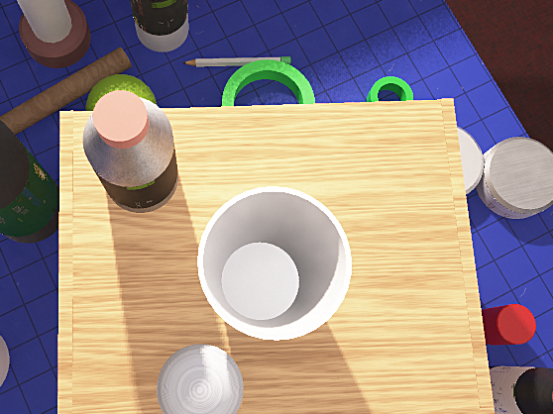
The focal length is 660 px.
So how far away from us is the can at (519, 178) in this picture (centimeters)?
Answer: From the lens, the can at (519, 178) is about 71.4 cm away.
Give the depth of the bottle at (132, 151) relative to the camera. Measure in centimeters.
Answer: The depth of the bottle at (132, 151) is 37.5 cm.
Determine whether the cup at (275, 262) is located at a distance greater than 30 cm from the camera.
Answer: Yes
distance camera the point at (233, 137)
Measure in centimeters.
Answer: Along the camera's viewing axis, the point at (233, 137) is 49.9 cm out.
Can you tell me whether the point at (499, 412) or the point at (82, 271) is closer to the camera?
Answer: Of the point at (499, 412) and the point at (82, 271), the lower depth value goes to the point at (82, 271).
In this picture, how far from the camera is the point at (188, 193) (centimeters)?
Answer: The distance between the lens and the point at (188, 193) is 48.6 cm.
